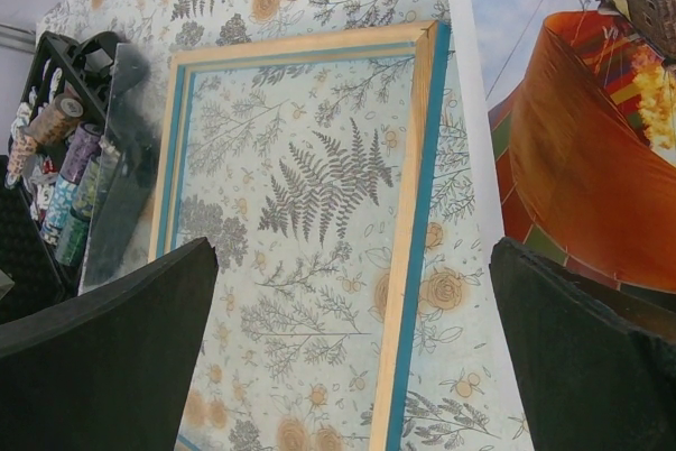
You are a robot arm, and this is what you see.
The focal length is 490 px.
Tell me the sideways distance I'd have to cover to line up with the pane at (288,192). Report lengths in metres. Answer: left 0.059 m
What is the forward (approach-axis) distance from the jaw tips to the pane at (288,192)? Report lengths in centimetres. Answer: 19.8 cm
